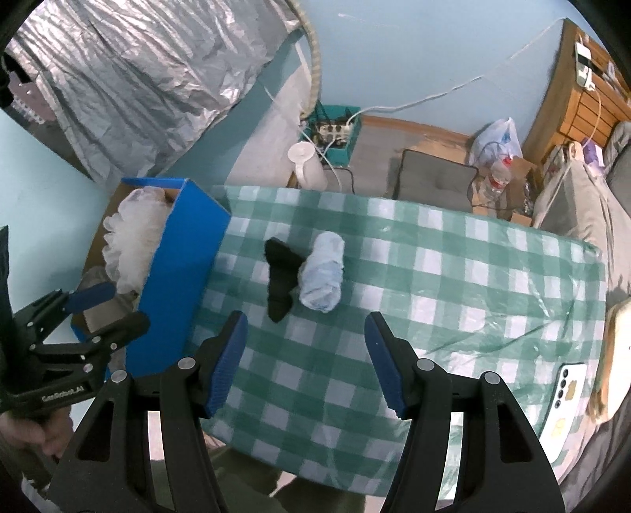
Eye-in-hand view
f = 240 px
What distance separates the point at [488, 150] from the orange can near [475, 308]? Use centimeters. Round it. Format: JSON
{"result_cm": null}
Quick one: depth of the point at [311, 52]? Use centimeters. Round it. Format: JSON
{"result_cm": 81}
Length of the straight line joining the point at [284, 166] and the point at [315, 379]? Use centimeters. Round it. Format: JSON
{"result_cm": 104}
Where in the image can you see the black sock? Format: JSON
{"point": [280, 276]}
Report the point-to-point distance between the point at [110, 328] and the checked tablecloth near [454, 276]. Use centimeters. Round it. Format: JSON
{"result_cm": 34}
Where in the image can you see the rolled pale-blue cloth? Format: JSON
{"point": [322, 272]}
